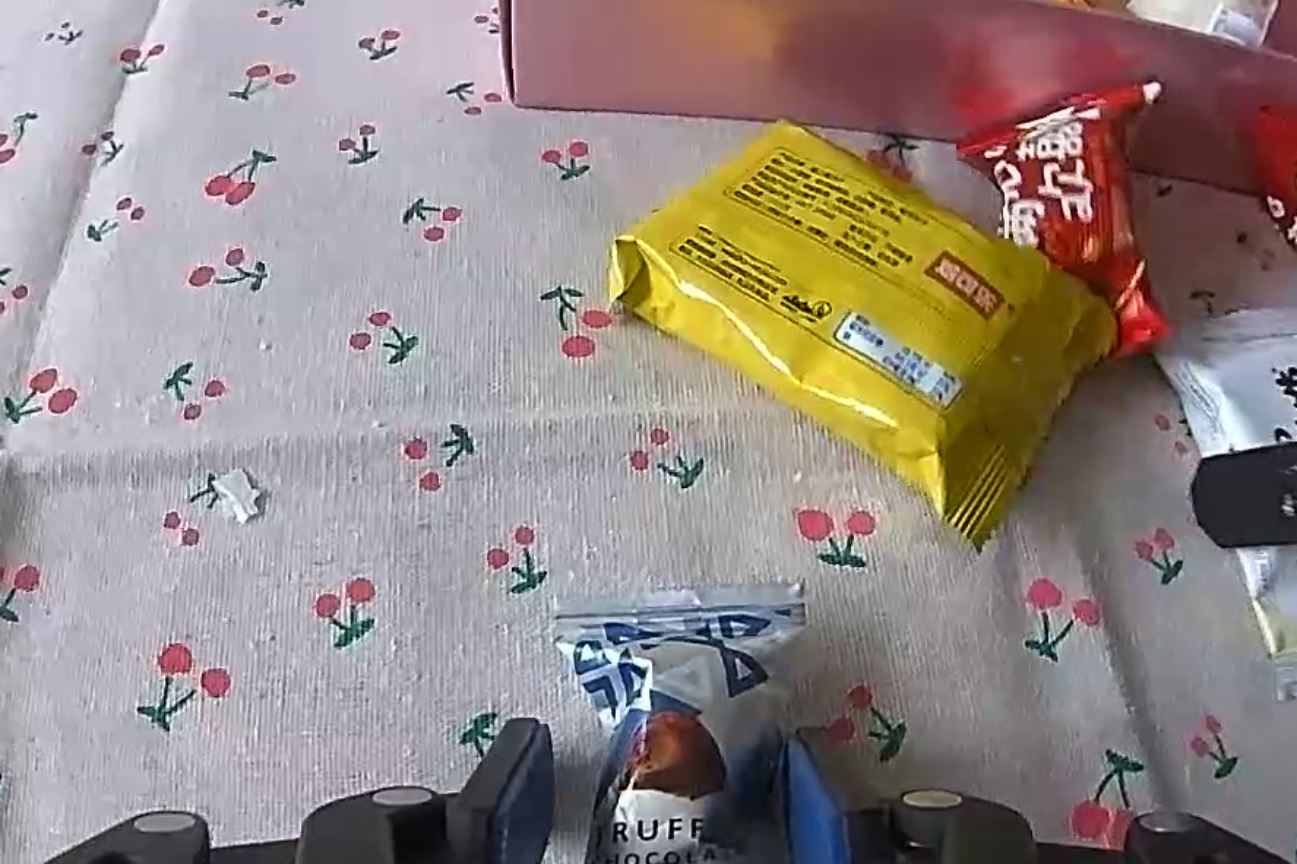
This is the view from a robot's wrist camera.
**Sweeping sideways from the photo's centre, which direction gets you to the edge without ever passing the yellow packet at [923, 335], right or left?**
left

**Moving the yellow packet at [923, 335] which way, left or right, would make it less off-centre in the picture?**
left

